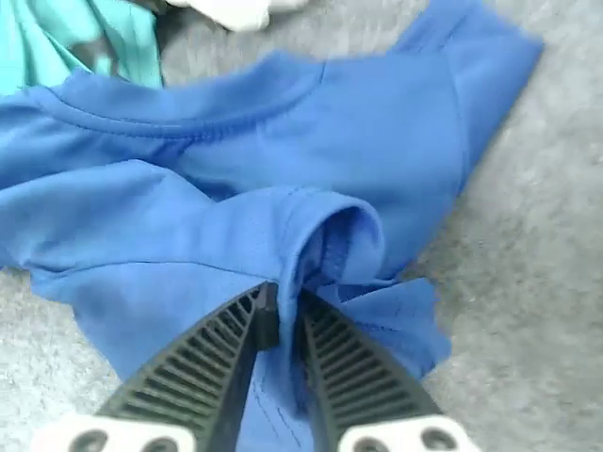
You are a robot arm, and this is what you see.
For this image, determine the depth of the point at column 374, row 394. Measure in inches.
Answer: 3.5 inches
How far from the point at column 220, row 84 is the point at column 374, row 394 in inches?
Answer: 6.0 inches
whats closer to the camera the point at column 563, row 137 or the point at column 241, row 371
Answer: the point at column 241, row 371
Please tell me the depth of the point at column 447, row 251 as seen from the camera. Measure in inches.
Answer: 7.6 inches
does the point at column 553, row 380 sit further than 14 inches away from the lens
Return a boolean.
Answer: false
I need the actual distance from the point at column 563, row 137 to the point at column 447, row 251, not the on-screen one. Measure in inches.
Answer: 2.8 inches
